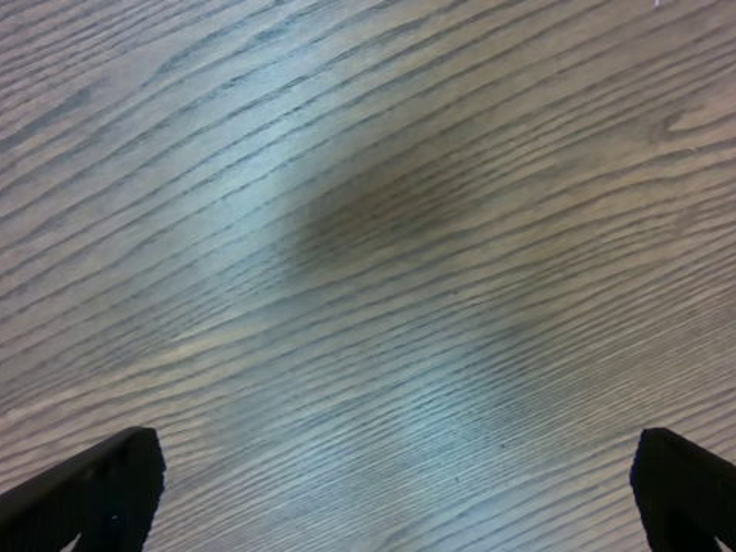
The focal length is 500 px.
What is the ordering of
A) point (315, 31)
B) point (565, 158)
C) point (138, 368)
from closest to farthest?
point (315, 31) < point (565, 158) < point (138, 368)

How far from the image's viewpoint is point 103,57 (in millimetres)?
216

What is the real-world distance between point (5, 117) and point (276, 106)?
117mm

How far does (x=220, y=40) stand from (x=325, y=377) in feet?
0.551

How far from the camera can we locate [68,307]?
0.809ft

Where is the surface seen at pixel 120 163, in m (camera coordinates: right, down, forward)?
(-0.111, -0.051, 0.228)

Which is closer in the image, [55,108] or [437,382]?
[55,108]

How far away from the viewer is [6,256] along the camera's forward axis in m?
0.238

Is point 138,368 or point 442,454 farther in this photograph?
point 442,454

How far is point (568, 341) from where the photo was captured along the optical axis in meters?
0.266

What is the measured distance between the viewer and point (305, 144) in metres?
0.230

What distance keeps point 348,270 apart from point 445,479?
0.138m

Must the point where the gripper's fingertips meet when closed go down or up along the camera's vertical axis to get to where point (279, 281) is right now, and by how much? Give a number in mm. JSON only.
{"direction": "up", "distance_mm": 32}

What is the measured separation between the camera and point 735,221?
251 millimetres

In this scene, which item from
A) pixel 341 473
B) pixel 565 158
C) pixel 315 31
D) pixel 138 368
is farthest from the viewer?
pixel 341 473

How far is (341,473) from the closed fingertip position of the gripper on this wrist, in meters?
0.204

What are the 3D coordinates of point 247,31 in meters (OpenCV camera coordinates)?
(-0.051, -0.105, 0.215)

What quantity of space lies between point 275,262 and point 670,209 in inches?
7.97

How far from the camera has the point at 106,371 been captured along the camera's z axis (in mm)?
257

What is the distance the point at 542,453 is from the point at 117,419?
0.774 ft

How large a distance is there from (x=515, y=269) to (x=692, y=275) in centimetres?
9.9

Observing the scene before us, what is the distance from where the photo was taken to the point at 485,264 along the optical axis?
0.822ft

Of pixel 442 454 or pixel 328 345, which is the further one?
pixel 442 454

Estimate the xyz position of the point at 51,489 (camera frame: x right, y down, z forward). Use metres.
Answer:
(-0.043, 0.029, 0.069)

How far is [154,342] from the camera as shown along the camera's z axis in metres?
0.254

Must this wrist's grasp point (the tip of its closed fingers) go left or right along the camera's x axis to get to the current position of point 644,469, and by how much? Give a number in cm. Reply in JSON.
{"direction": "right", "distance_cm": 4.7}

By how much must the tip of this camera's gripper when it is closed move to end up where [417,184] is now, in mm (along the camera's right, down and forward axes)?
(20, -78, 143)
